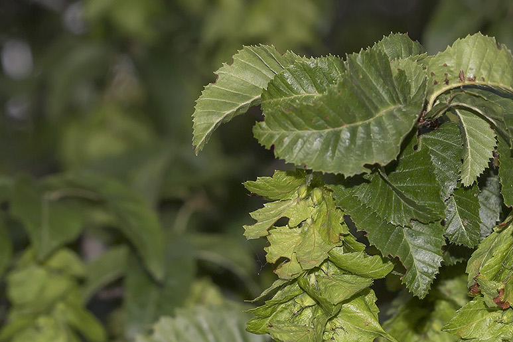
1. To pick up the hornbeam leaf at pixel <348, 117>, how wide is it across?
2.4 cm
